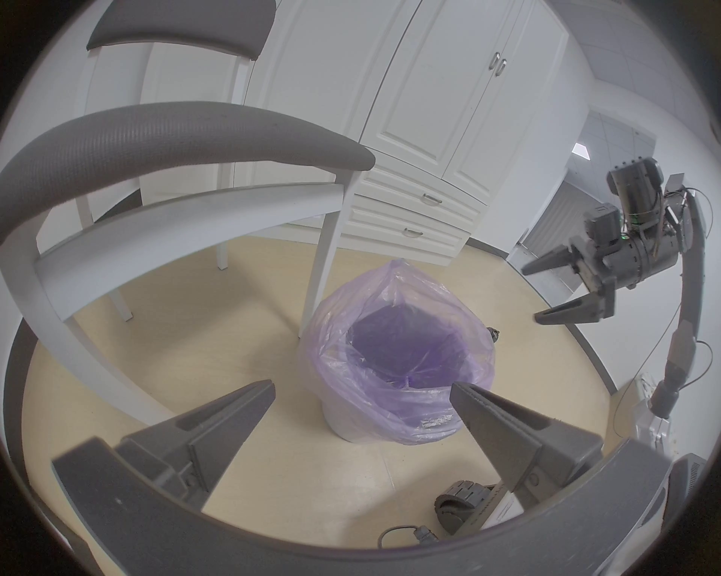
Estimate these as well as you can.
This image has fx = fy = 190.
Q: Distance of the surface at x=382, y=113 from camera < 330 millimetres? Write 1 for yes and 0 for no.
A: 0
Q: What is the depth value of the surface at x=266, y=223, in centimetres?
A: 17 centimetres.
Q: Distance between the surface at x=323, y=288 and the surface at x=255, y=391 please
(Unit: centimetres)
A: 31 centimetres.
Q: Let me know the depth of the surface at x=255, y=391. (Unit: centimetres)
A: 8 centimetres.
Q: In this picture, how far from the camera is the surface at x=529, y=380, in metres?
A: 0.65 metres.
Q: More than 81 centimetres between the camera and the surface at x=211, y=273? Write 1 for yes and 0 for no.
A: 0
